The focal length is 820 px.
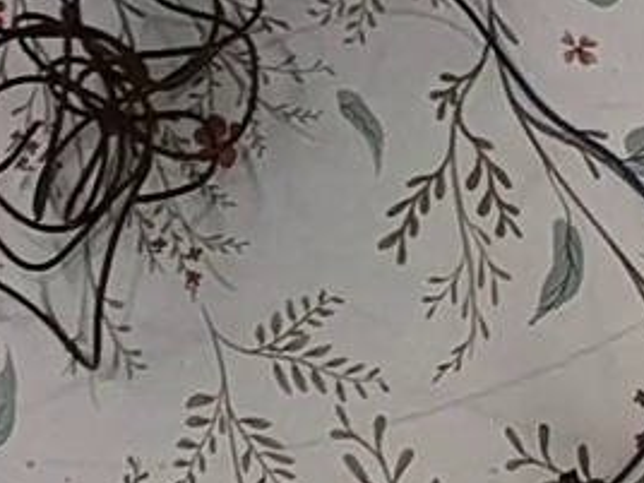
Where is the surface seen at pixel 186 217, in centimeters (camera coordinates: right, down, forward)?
(-3.6, -0.6, 21.5)

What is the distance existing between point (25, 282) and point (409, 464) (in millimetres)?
112

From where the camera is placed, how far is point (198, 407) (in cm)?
20.6

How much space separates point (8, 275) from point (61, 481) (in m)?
0.058

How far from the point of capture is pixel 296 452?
0.660 ft

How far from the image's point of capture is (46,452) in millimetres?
206

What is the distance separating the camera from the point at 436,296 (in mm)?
206

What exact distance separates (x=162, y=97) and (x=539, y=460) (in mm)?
139

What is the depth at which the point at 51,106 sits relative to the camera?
0.738ft

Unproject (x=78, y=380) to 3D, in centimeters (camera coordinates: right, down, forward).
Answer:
(-6.4, 3.8, 20.9)

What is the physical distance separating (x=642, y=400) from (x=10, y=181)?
18.0cm

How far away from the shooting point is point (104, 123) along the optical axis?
0.729 ft

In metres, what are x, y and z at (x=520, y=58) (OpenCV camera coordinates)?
(0.054, -0.049, 0.215)

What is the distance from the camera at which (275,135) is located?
0.217 metres

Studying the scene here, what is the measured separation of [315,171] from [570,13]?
8.5 centimetres

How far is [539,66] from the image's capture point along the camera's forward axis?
8.44 inches

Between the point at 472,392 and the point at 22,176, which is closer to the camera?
the point at 472,392

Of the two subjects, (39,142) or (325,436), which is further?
(39,142)

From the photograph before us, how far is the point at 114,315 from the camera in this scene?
212 millimetres

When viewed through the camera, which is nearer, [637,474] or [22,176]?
[637,474]
